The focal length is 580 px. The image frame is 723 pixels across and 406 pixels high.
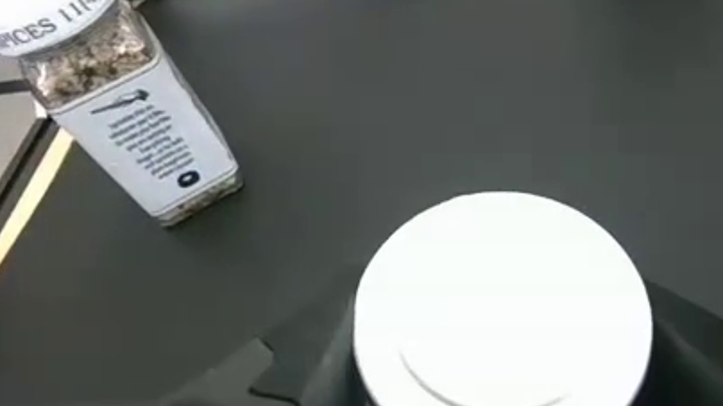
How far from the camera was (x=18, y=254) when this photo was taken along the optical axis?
0.946 ft

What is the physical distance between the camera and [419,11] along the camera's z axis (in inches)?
12.31

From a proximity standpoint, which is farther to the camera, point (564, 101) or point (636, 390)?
point (564, 101)

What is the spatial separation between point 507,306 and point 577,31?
228 mm

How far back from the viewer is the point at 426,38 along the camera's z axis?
29.7 cm

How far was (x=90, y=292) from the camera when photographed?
261mm

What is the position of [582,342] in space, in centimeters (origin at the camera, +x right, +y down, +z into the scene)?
(3.1, 1.9, 7.7)

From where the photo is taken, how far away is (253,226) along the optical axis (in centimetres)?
25.6

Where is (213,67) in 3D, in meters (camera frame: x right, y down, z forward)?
(-0.080, -0.075, 0.335)

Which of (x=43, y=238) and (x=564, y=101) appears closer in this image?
(x=564, y=101)

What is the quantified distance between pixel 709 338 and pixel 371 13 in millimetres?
283

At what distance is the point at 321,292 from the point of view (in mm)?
225

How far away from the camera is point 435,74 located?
0.917ft

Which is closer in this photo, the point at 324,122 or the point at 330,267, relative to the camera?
the point at 330,267

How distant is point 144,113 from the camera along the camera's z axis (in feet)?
0.74

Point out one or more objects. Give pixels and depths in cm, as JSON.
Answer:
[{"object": "white round lid", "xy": [503, 322], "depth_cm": 8.1}]

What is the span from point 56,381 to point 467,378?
210mm
